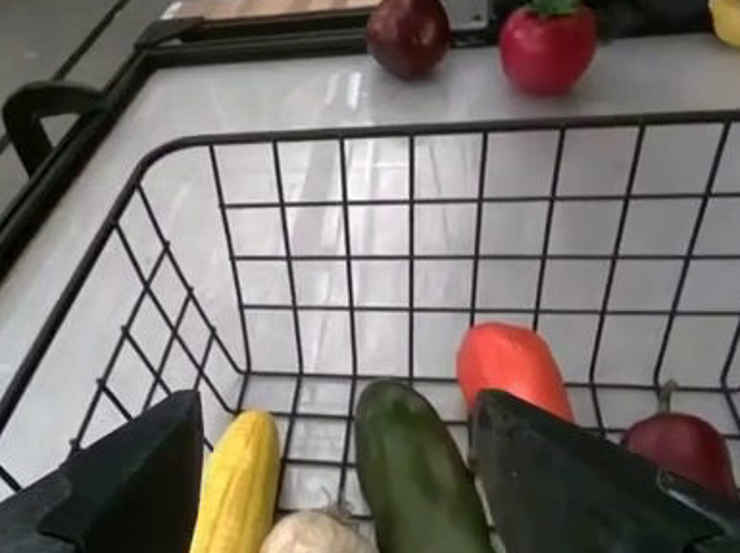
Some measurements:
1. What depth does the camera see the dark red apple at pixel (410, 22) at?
Around 49.3 centimeters
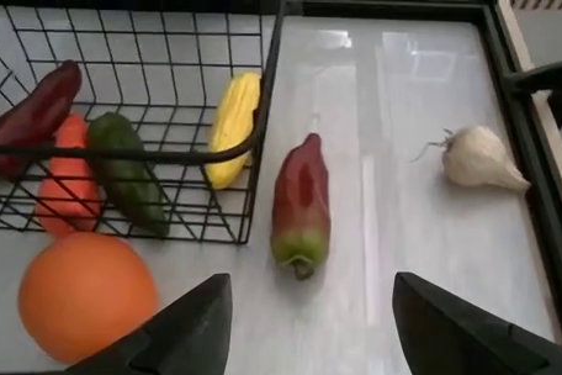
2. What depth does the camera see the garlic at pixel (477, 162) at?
Around 29.8 centimeters
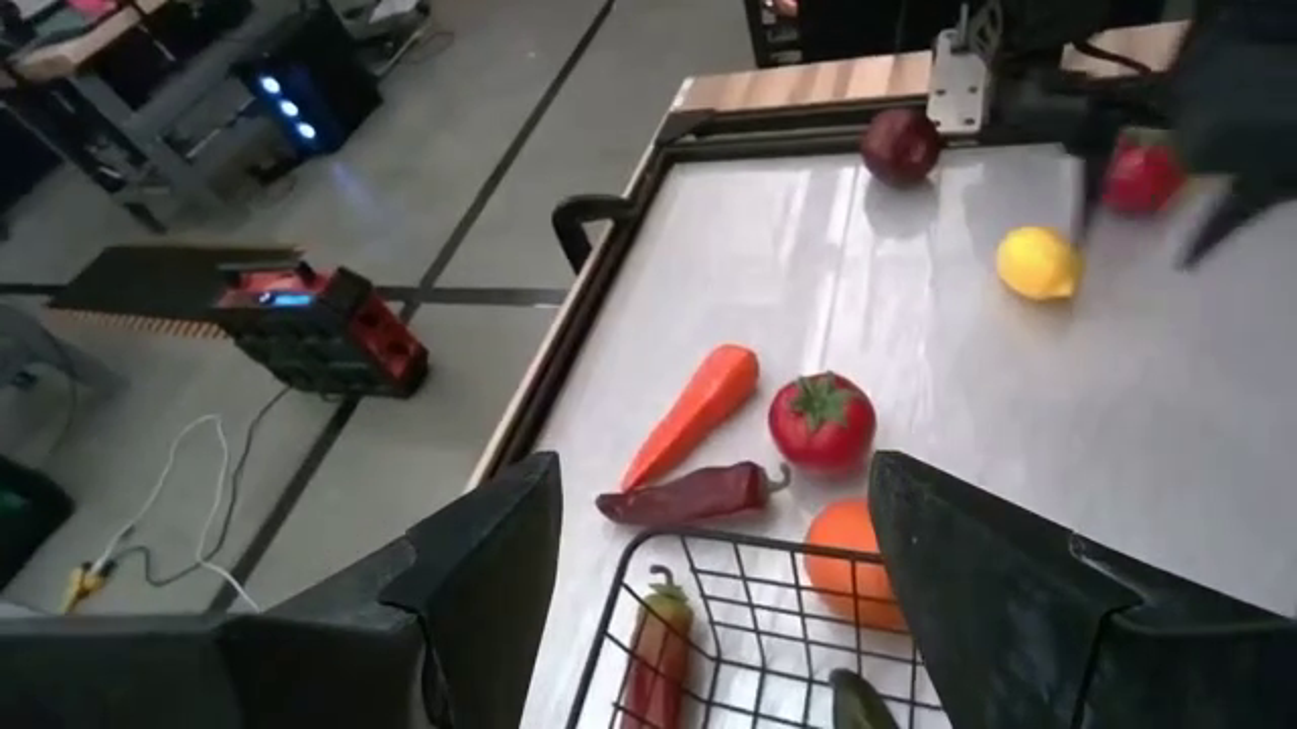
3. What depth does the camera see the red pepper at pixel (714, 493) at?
Around 44.4 centimeters
